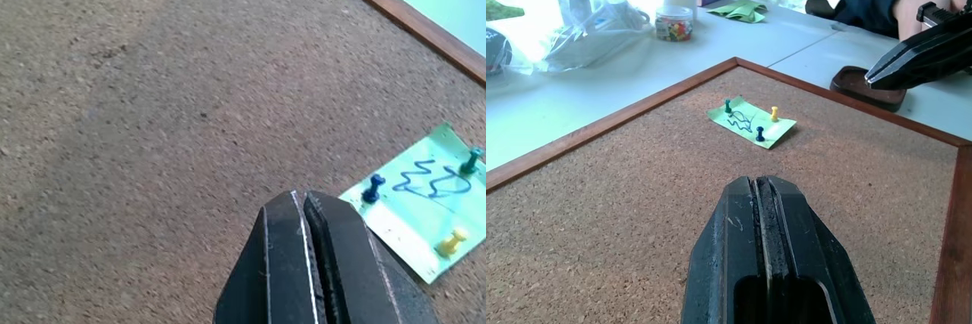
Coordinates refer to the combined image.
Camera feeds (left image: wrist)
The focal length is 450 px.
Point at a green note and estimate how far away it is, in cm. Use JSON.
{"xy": [435, 200], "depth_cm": 20.5}
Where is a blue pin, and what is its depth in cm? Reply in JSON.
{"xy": [372, 189], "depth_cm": 20.0}
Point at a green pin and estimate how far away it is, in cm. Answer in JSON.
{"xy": [471, 158], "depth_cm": 21.5}
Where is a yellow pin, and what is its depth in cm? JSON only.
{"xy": [452, 241], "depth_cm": 19.4}
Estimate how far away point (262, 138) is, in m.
0.215
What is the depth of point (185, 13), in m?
0.258
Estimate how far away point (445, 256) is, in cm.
18.9
